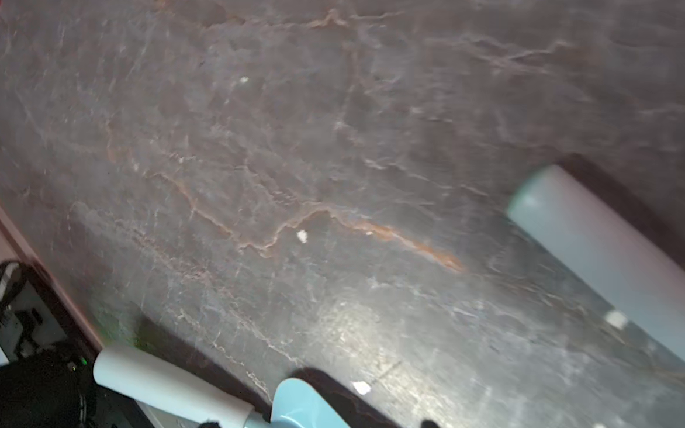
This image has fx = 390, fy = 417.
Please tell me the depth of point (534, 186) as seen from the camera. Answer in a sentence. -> The depth is 15.5 centimeters.
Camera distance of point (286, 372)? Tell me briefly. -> 22.0 centimeters.
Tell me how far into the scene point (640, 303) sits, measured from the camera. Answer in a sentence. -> The camera is 14.2 centimeters from point (640, 303).
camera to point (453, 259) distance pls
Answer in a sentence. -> It's about 18.8 centimeters away.
